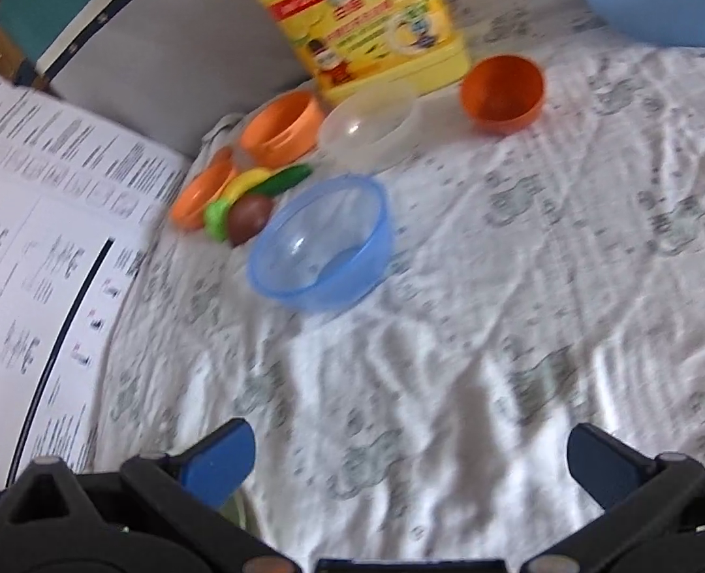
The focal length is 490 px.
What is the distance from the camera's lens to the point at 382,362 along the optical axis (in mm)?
284

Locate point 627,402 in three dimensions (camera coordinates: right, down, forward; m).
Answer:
(0.126, 0.053, 0.194)

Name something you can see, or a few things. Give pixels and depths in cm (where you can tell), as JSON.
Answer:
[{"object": "clear bowl", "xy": [372, 130]}, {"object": "small blue bowl", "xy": [323, 251], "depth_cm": 37.3}, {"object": "orange dish", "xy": [202, 198]}, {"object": "small orange bowl", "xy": [502, 94], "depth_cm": 34.7}, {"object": "yellow detergent jug", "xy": [352, 2], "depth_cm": 37.5}]

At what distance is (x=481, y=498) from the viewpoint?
0.673ft

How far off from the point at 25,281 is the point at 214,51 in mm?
392

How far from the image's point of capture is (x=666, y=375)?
0.190 m

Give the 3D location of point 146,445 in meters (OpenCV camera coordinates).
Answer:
(-0.175, 0.129, 0.365)

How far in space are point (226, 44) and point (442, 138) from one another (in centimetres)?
38.6

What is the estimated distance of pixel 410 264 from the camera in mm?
319

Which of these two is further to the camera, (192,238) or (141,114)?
(141,114)

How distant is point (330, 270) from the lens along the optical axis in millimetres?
359

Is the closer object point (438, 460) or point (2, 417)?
point (438, 460)

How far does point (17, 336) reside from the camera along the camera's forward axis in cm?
48.0

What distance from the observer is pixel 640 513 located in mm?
61

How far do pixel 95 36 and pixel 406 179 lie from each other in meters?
0.585

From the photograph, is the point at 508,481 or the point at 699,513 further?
the point at 508,481

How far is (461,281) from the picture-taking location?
28.9 cm

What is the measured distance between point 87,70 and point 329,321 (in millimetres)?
649
